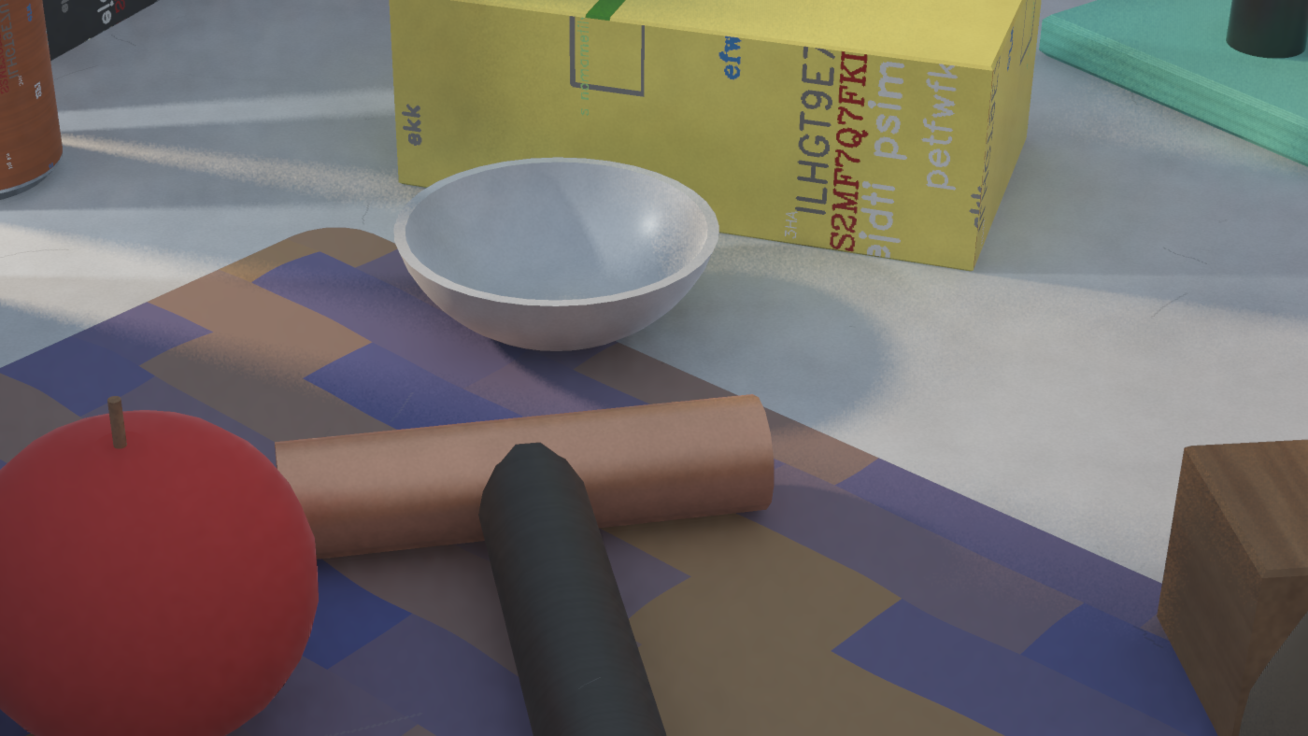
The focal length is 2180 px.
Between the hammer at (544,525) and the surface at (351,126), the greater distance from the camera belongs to the surface at (351,126).
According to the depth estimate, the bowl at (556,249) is 61 cm from the camera.
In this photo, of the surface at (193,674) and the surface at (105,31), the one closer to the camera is the surface at (193,674).
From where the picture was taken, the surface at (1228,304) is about 60 cm away.
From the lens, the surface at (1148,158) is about 68 cm away.
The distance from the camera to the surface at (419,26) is 63 cm.
